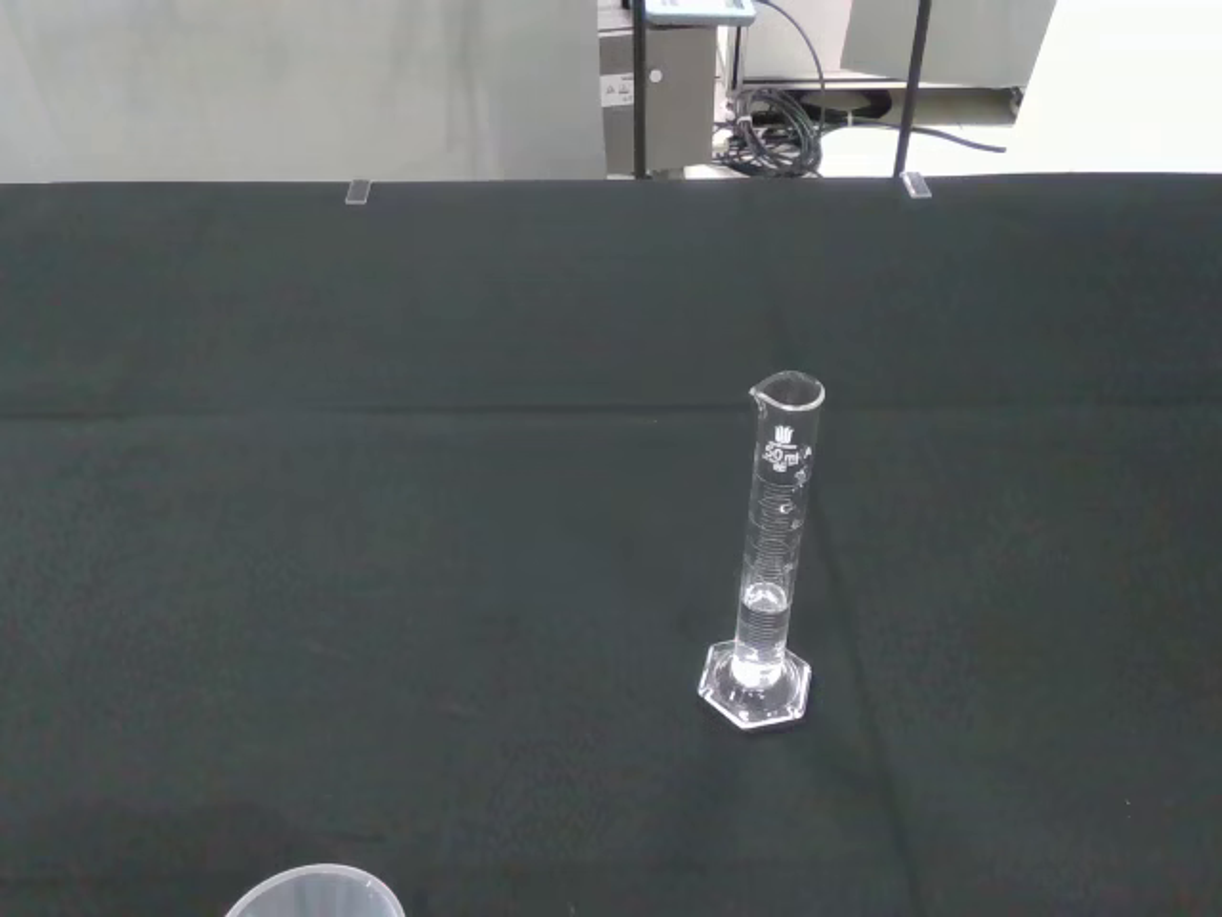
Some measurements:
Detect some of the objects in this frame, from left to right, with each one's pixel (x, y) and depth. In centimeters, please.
1. gray metal box: [680, 106], 218.7 cm
2. coiled black cable: [789, 149], 261.5 cm

